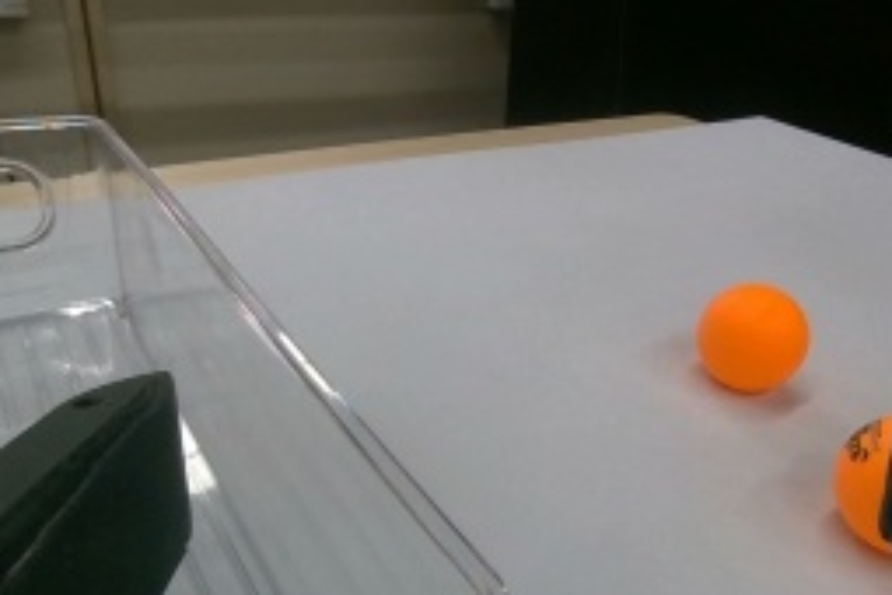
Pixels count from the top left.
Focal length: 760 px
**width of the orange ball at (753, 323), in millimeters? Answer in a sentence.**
Measured across, the orange ball at (753, 323) comes to 38 mm.

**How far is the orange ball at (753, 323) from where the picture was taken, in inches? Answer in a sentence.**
The distance from the camera to the orange ball at (753, 323) is 10.6 in.

